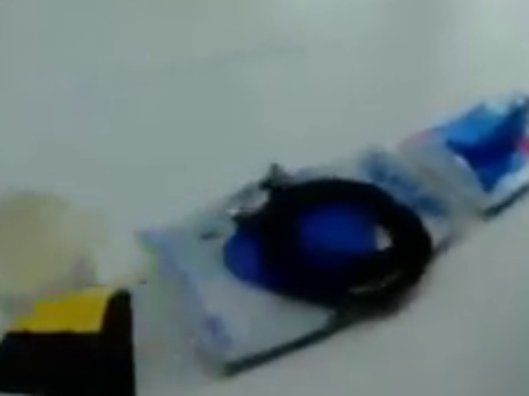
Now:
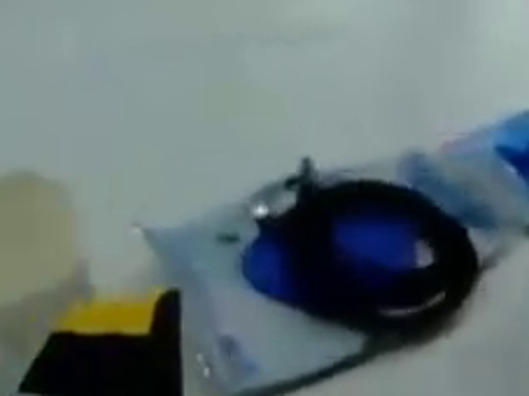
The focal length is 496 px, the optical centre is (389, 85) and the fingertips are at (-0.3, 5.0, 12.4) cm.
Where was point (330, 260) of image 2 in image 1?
[298, 248]
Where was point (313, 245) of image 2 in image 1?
[282, 237]
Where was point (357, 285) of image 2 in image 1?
[323, 268]
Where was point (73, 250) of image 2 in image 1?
[79, 252]
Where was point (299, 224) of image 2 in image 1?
[270, 220]
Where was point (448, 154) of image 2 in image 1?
[405, 150]
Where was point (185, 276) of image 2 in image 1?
[172, 268]
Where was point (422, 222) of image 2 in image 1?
[380, 212]
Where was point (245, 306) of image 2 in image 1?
[226, 290]
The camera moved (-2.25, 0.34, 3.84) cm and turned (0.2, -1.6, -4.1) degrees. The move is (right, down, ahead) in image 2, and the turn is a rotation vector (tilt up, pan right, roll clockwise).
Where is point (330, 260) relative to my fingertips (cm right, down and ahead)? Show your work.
In image 1: (298, 248)
Lens distortion: too large to triangulate
Estimated depth: about 25.0 cm
Right of the camera: about -3.1 cm
Down from the camera: about 9.3 cm
Offset = (right, down, depth) - fingertips = (-3.1, 9.3, 25.0) - (-0.3, 5.0, 12.4) = (-2.8, 4.3, 12.6) cm
Is that point where the fingertips would close? no
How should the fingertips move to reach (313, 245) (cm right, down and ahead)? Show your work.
In image 1: (282, 237)
Lens distortion: too large to triangulate
Estimated depth: about 25.5 cm
Right of the camera: about -4.1 cm
Down from the camera: about 8.6 cm
Offset = (right, down, depth) - fingertips = (-4.1, 8.6, 25.5) - (-0.3, 5.0, 12.4) = (-3.8, 3.6, 13.1) cm
Is that point where the fingertips would close? no
